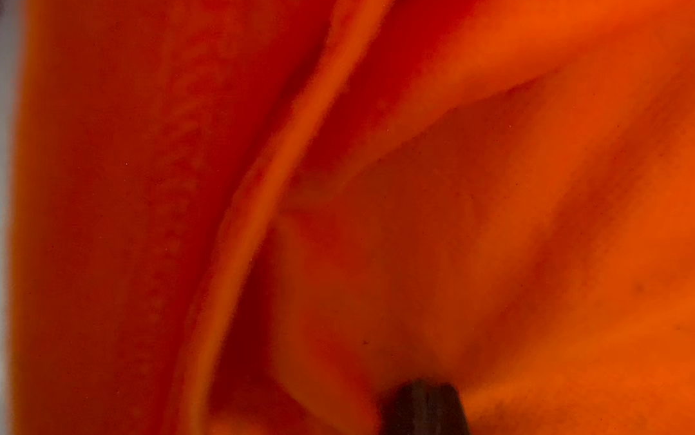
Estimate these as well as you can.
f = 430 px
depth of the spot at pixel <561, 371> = 9.1 cm
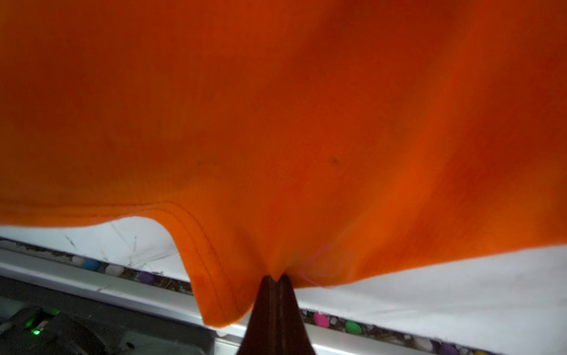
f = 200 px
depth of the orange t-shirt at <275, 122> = 6.9 cm
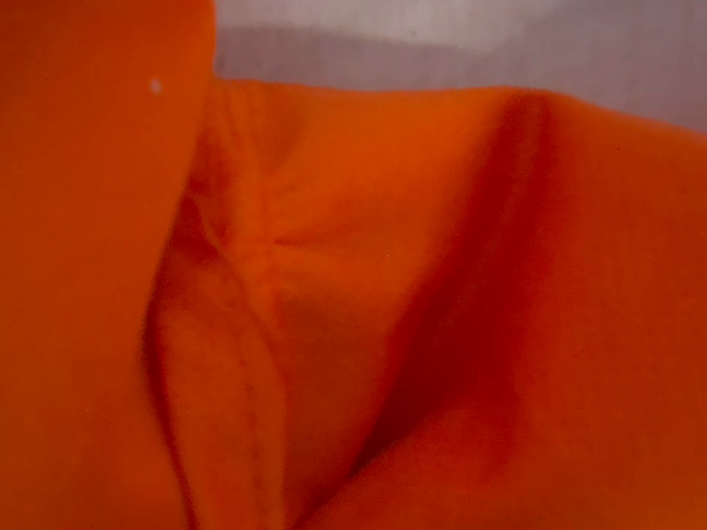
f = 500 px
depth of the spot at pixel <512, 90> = 8.0 cm
